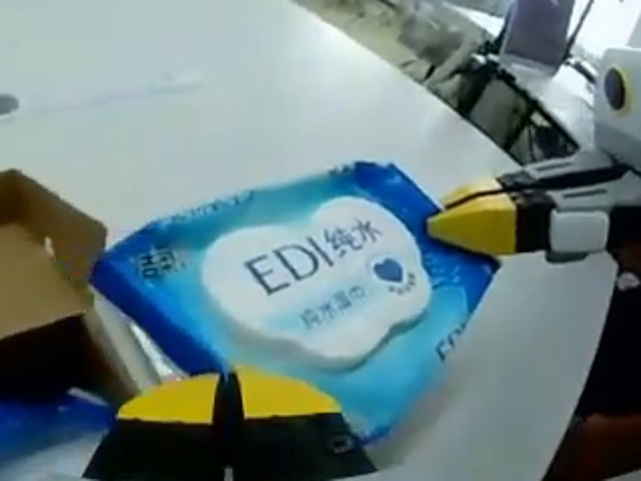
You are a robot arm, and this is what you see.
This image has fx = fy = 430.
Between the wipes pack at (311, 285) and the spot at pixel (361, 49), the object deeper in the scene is the spot at pixel (361, 49).
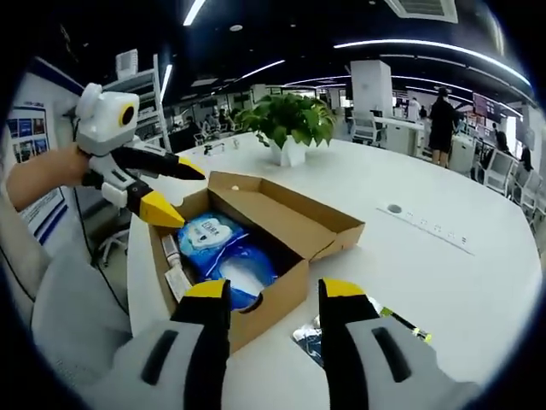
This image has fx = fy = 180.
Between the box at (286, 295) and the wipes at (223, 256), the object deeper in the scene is the wipes.
